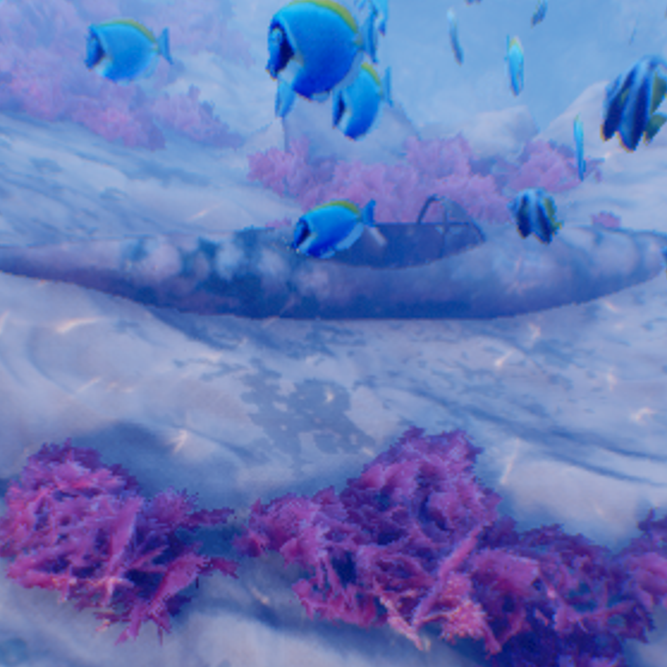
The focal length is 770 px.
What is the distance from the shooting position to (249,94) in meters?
17.2

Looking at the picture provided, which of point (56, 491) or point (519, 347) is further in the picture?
point (519, 347)

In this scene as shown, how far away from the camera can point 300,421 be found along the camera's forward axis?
22.5 ft

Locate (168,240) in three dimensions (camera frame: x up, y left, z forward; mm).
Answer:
(865, 1652, 7707)

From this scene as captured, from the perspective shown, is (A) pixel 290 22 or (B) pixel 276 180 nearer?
(A) pixel 290 22

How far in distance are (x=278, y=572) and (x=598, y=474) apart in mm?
3390

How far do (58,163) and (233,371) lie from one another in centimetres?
430

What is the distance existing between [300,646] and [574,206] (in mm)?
8263

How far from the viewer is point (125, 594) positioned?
15.8 feet

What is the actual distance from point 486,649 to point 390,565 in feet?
2.86

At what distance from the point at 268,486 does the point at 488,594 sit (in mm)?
1893

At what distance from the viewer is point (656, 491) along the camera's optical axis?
23.2 feet

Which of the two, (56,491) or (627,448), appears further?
(627,448)

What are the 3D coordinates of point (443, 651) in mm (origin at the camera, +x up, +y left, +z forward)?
(-2304, -792, 5289)

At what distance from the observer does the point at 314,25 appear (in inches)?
169

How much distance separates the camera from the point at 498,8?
21470 millimetres

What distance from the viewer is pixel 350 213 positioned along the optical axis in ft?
14.3

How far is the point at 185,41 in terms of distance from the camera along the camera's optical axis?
16.9 metres

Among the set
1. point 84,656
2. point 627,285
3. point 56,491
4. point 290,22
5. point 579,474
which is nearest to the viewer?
point 290,22

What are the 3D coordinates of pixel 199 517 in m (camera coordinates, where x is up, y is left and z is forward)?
(-1.33, 0.97, 5.29)

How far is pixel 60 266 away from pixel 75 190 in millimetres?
2203

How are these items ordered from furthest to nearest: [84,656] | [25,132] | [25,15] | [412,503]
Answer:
[25,15] > [25,132] > [412,503] > [84,656]

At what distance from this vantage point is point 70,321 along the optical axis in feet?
22.5
